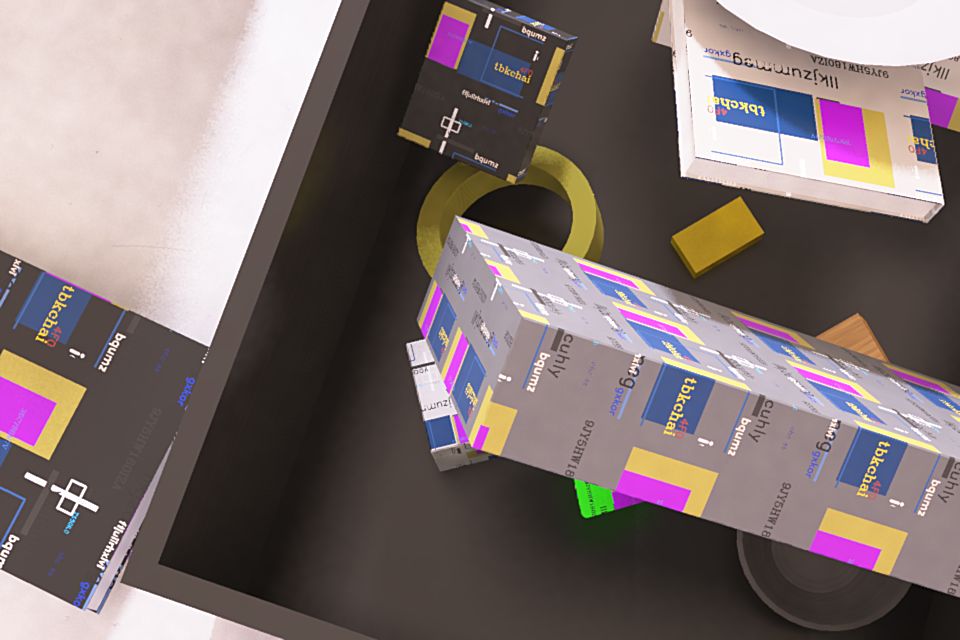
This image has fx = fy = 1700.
Question: What is the true 3D distance from pixel [4, 7] to the box at [487, 87]? Tell me briefly.
Answer: It comes to 35.2 cm.

Question: How far is the block at [717, 237] from me, looking through this camera? Tell me briefly.
Answer: About 100.8 cm from the camera.

Question: Measure pixel [609, 217] to the block at [717, 237], straight line. Tell me briefly.
Answer: Best guess: 6.7 cm.

